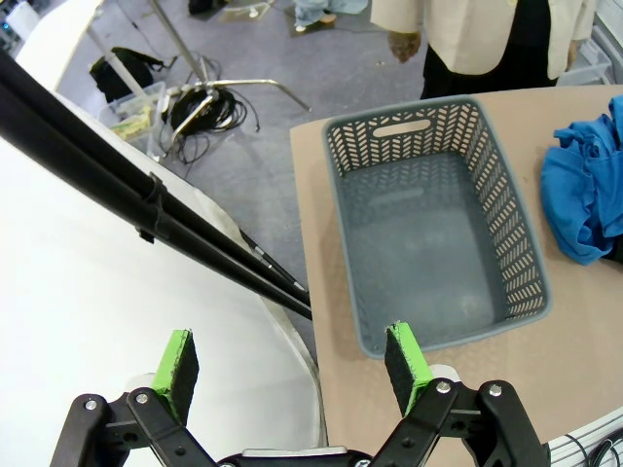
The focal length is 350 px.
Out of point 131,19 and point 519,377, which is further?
point 131,19

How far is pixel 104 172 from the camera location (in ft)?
0.821

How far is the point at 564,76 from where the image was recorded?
4.692ft

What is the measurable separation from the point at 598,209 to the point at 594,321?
170 millimetres

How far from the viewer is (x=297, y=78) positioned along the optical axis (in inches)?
72.03

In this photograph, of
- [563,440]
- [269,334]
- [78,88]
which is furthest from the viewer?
[78,88]

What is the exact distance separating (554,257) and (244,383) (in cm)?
68.4

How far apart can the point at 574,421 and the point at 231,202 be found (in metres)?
1.568

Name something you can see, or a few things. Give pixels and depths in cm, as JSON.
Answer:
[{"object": "blue garment", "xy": [584, 195], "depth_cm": 38.9}]

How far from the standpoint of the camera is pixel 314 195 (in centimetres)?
56.0

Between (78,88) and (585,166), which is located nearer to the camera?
(585,166)

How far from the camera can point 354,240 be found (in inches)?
20.31

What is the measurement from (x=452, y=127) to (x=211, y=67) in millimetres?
1988

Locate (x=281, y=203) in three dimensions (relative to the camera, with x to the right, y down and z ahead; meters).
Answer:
(-0.131, -0.139, 1.598)

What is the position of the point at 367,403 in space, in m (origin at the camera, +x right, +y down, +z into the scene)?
(0.077, 0.230, 0.441)

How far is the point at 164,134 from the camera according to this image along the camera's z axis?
72.28 inches

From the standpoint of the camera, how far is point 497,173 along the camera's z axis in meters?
0.407

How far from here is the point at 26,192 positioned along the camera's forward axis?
1.493 ft
